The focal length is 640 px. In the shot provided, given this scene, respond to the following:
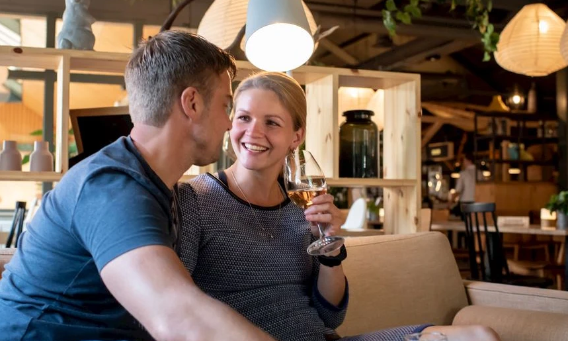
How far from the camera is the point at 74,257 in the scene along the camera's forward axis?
119 cm

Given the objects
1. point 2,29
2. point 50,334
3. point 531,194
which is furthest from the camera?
point 531,194

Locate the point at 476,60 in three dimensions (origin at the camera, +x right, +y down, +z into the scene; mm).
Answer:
(3869, -2207, 13056)

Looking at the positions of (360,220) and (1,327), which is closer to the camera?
(1,327)

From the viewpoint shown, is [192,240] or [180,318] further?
[192,240]

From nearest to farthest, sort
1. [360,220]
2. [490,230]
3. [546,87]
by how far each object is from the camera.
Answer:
[490,230] → [360,220] → [546,87]

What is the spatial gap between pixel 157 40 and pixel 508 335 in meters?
1.56

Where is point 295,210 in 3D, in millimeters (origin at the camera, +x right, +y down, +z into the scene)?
(38, 126, 2036)

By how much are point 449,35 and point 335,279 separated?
773 centimetres

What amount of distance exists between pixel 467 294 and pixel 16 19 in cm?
711

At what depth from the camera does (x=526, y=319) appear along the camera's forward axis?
2.19m

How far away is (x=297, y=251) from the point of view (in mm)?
1935

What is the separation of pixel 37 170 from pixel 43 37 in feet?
19.2

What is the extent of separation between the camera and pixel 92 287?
1.21 meters

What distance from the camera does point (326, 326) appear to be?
2.01 meters

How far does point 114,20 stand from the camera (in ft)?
26.5

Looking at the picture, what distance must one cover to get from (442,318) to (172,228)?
60.8 inches

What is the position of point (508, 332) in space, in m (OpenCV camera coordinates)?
(0.76, 0.55, 2.20)

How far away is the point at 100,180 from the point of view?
114cm

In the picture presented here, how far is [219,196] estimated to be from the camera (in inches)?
73.8

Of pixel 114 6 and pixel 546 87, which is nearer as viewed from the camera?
pixel 114 6

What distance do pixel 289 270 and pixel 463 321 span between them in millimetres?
852

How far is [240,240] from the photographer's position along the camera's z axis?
1820mm
